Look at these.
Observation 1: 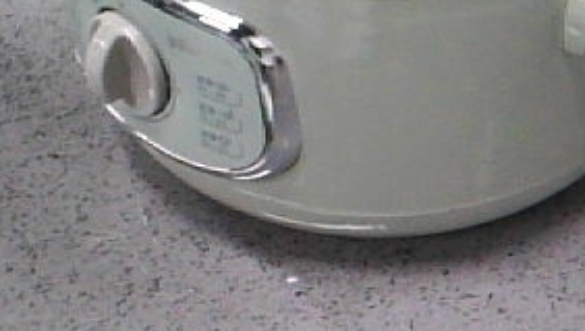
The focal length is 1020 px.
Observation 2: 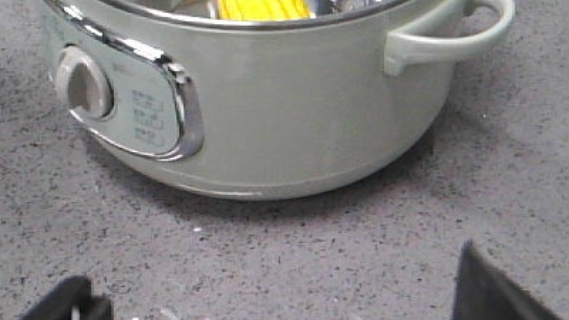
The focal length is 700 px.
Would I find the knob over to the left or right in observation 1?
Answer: left
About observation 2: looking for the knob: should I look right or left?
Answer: left
